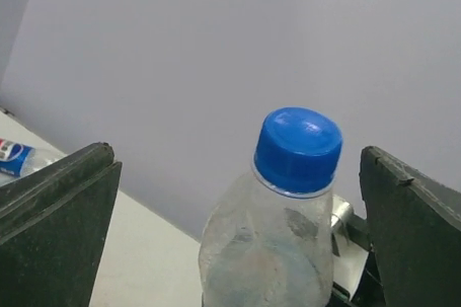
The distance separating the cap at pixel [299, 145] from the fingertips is 2 cm.
